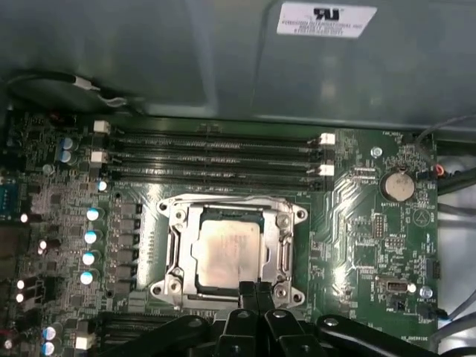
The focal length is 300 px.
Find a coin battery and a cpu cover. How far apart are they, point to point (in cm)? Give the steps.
Coin battery: pixel (397, 186), depth ≈ 19.9 cm
Cpu cover: pixel (178, 227), depth ≈ 19.8 cm
Gap across the image ≈ 15.0 cm
Depth gap = 19.9 − 19.8 = 0.1 cm
Straight-line distance = √(gap across the image² + depth gap²) = √(15.0² + 0.1²) = 15.0 cm
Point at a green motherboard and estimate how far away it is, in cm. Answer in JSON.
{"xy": [372, 245], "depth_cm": 20.1}
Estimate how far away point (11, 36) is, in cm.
12.2
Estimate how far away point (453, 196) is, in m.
0.22
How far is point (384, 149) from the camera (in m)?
0.21
